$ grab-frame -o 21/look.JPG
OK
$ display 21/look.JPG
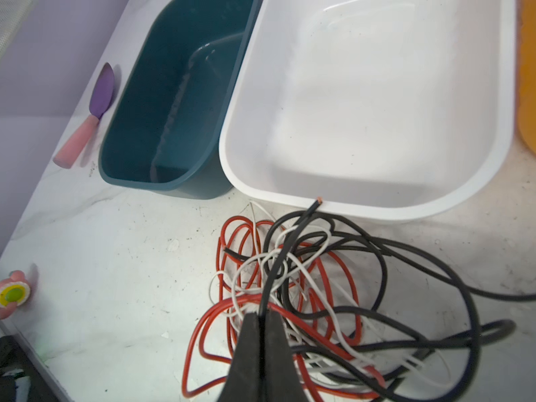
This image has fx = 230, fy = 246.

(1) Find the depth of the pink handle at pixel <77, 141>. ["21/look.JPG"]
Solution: around 36.3 cm
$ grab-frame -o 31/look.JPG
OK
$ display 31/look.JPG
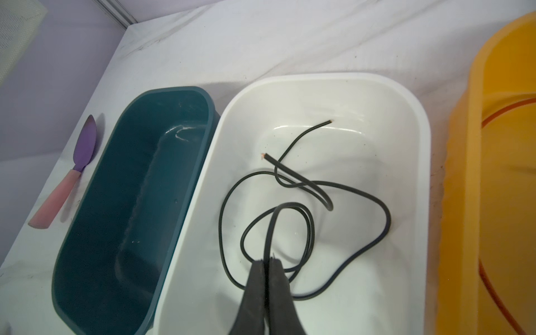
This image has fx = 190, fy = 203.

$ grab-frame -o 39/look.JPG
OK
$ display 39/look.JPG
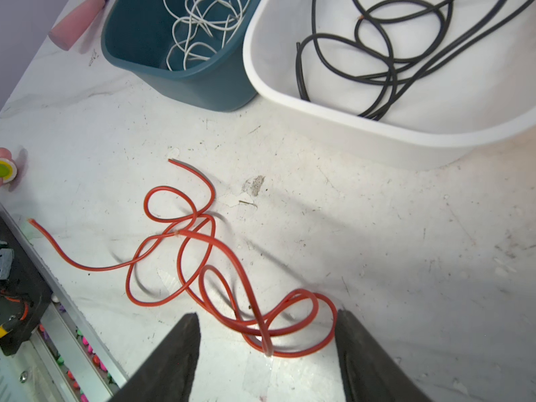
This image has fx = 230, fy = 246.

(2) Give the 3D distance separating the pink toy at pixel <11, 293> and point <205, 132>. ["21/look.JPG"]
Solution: around 34.2 cm
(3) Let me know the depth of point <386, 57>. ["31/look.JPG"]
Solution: around 21.1 cm
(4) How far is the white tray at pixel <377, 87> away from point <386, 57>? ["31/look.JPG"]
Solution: around 10.4 cm
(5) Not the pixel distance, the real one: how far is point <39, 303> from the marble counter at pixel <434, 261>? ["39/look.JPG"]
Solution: around 36.2 cm
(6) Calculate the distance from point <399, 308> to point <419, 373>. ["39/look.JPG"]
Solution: around 3.3 cm
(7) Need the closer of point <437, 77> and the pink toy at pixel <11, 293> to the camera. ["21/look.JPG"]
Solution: point <437, 77>
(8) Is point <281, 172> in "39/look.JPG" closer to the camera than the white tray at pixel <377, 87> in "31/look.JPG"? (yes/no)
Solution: no
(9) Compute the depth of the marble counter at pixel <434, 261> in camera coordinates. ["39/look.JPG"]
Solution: around 14.4 cm
